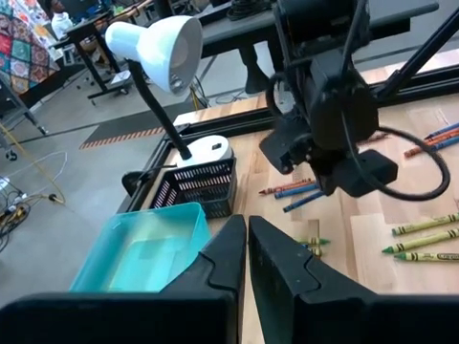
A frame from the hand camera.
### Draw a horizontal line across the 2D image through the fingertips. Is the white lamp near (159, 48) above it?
Yes

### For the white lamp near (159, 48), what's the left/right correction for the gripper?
Left 10.4 centimetres

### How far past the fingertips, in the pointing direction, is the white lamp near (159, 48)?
About 41.6 centimetres

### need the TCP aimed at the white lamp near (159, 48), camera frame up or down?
Up

